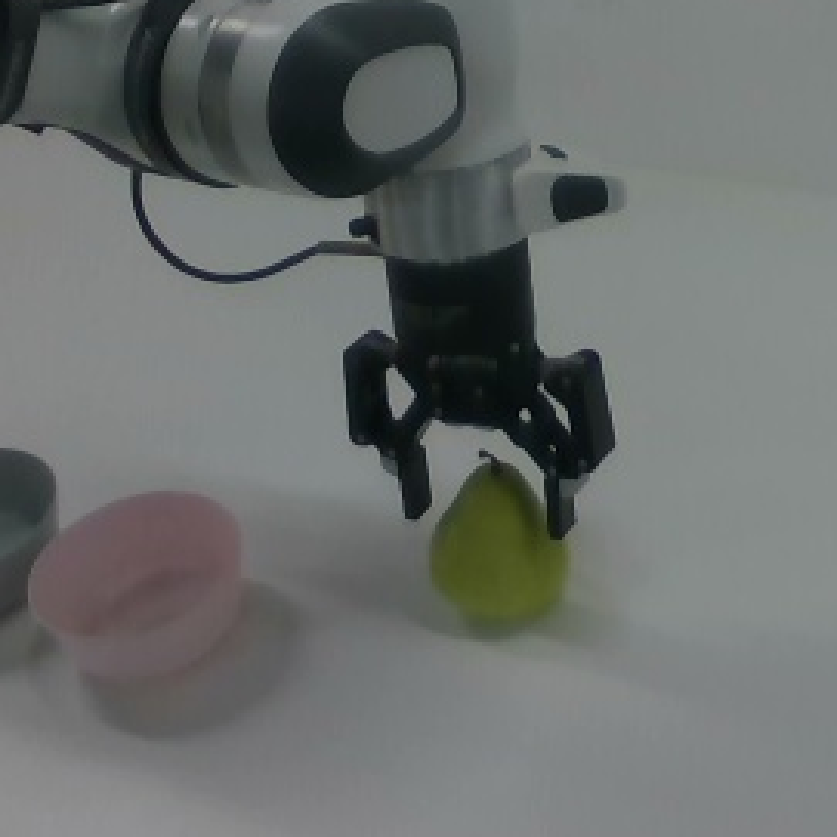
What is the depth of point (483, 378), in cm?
97.3
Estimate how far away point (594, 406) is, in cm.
96.8
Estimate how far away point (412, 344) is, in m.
0.955
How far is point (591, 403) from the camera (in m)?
0.965
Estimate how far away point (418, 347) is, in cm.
95.3
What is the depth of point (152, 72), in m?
0.853
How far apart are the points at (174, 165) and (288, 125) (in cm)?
9.6
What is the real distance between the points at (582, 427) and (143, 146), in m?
0.261
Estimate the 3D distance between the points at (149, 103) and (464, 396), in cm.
23.5
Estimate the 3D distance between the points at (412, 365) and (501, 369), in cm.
5.4
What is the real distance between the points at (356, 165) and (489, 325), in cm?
14.5
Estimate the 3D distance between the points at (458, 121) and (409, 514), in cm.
24.7
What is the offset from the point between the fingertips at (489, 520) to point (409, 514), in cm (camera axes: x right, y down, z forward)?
-4.5, -0.2, 0.7
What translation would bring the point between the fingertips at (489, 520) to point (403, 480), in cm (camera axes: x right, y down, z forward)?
-4.7, -2.2, 0.0
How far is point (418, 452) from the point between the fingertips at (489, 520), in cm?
5.4
